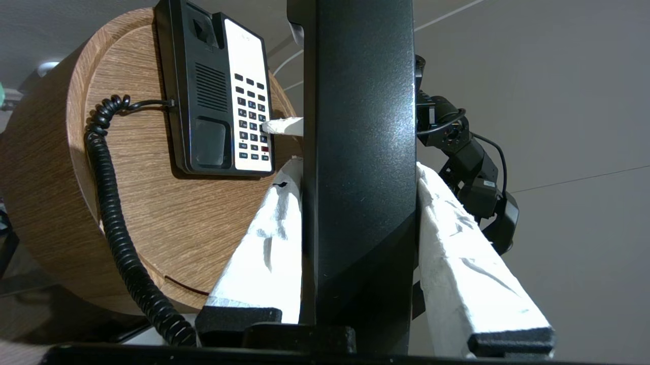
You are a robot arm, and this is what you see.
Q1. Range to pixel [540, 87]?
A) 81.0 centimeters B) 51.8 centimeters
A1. A) 81.0 centimeters

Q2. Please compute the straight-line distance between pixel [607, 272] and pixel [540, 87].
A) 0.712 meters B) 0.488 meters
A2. B) 0.488 meters

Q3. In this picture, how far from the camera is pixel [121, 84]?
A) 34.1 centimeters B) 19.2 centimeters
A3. A) 34.1 centimeters

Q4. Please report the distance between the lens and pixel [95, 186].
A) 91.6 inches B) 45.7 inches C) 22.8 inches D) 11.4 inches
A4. D) 11.4 inches

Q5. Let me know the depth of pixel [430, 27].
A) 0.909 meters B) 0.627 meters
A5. A) 0.909 meters

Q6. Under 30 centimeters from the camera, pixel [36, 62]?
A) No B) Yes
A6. A) No

